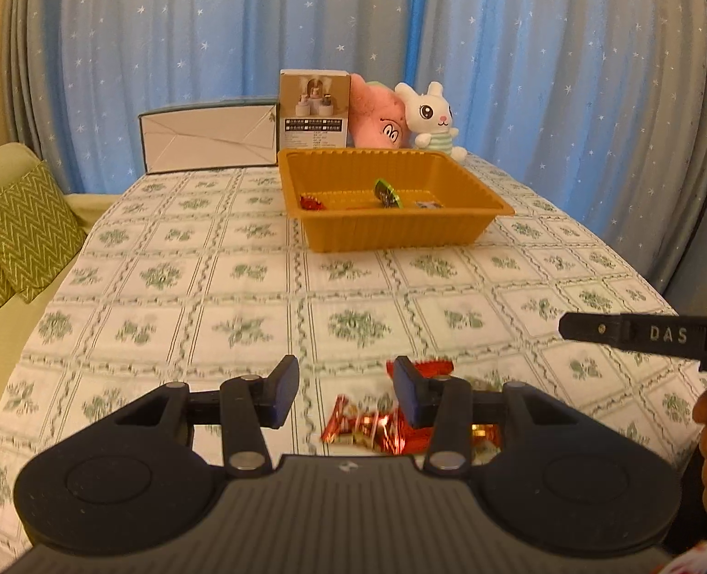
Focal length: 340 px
the white rabbit plush at (432, 121) range from camera: 60.4 cm
the table at (247, 311) range from camera: 29.6 cm
the pink plush toy at (380, 123) range from camera: 62.2 cm
the upright product box at (314, 112) range from camera: 58.0 cm
point (176, 26) range from camera: 65.9 cm
the low white carton at (210, 139) range from camera: 55.2 cm
